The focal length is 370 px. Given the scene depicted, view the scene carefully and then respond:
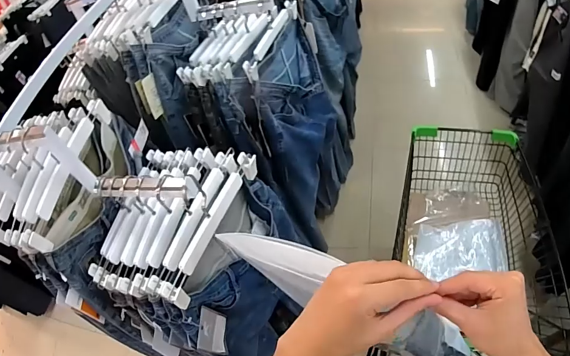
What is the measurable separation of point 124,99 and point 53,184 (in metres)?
0.499

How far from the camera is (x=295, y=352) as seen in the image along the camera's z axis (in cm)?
31.2

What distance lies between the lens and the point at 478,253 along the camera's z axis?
3.751 ft

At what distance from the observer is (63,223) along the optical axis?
58.1cm

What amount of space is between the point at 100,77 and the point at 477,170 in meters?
1.273

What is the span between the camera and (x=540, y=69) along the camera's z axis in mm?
1191

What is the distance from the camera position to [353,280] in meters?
0.300

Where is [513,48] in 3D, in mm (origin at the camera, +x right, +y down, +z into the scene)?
(1205, -732, 1645)

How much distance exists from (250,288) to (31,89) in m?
0.658

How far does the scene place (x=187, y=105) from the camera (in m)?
0.971

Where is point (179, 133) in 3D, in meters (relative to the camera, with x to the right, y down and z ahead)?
(-0.302, -0.127, 1.025)

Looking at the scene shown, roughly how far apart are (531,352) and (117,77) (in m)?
1.063

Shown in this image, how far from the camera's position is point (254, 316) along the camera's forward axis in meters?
0.860

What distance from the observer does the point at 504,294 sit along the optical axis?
28.2 cm

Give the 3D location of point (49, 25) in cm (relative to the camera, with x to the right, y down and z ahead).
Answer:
(-167.3, -106.0, 204.7)

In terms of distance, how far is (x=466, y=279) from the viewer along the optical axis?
0.310m
